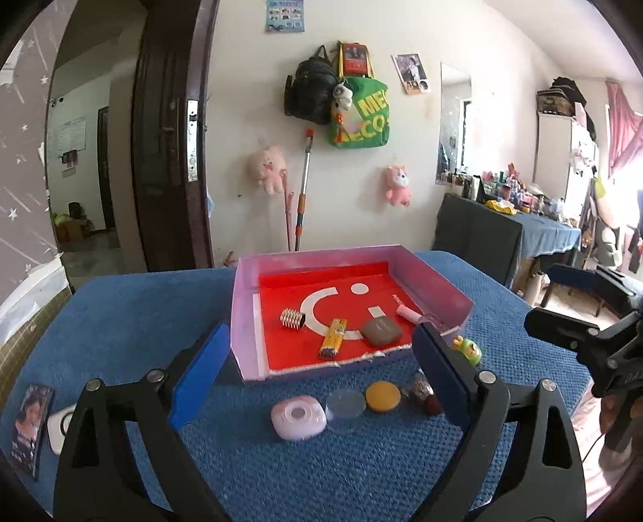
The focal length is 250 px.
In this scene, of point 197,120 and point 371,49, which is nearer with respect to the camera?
point 197,120

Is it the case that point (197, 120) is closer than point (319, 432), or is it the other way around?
point (319, 432)

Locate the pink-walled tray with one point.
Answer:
(240, 305)

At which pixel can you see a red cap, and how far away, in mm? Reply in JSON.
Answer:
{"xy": [426, 396], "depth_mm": 217}

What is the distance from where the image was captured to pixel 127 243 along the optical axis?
1.17 metres

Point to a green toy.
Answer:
(467,349)

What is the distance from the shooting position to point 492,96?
4.157 ft

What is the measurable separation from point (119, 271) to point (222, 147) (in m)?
1.89

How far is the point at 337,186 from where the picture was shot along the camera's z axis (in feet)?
4.39

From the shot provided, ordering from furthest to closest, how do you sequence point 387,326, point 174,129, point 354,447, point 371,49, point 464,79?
point 464,79 → point 371,49 → point 174,129 → point 387,326 → point 354,447

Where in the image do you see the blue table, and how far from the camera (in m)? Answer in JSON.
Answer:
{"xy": [120, 321], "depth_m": 0.311}

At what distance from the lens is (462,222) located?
1345 mm

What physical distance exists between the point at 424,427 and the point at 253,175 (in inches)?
48.90

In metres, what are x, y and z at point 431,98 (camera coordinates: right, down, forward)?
(0.715, -1.005, 1.224)

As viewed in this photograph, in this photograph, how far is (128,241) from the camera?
1169mm

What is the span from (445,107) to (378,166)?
26.40 inches

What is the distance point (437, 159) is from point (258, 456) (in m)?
1.70

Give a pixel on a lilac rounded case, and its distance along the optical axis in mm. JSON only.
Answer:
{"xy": [298, 416], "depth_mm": 196}

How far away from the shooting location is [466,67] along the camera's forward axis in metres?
1.14

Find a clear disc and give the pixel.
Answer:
(345,404)

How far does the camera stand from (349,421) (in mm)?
213

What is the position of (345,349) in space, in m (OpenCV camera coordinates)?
(0.035, 0.123, 0.313)

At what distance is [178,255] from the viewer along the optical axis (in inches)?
30.87
